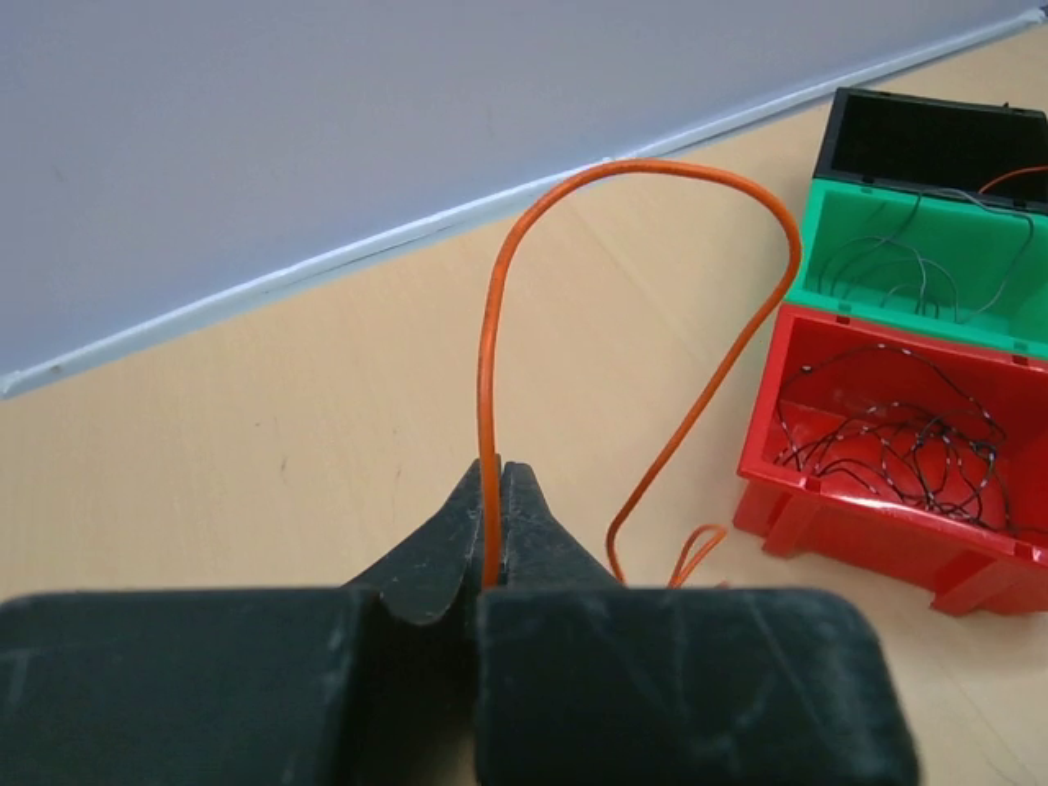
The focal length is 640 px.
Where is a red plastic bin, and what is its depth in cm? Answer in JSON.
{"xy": [842, 516], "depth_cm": 31.5}
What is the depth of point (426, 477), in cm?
41.1
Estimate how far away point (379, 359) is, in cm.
47.1
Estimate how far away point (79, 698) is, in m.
0.031
